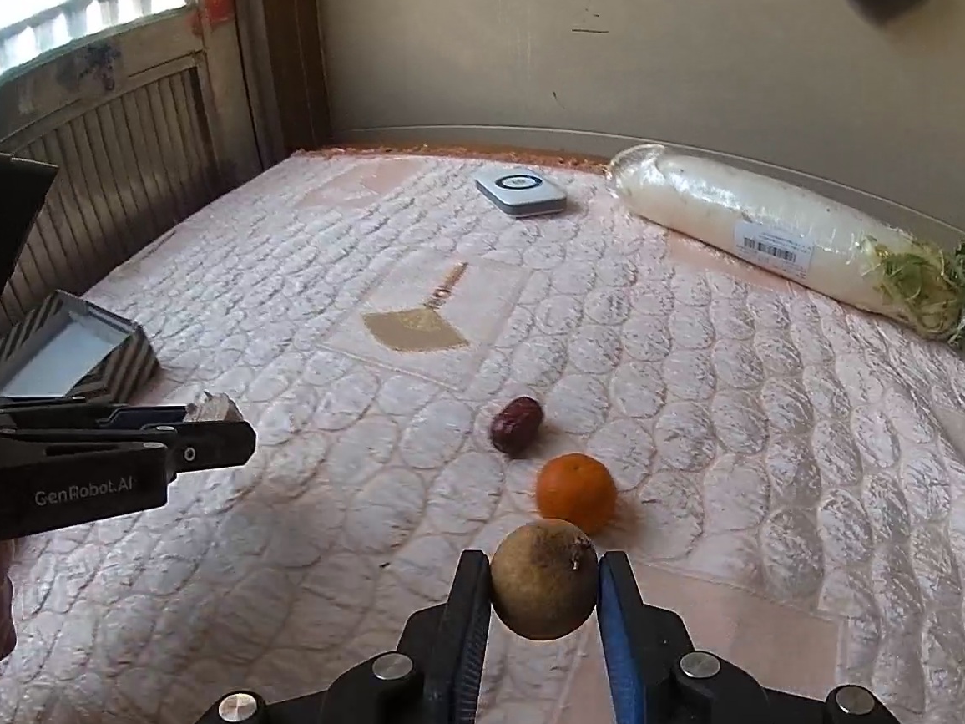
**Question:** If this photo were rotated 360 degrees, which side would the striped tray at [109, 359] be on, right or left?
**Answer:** left

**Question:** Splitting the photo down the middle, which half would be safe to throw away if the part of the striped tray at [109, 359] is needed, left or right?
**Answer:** right

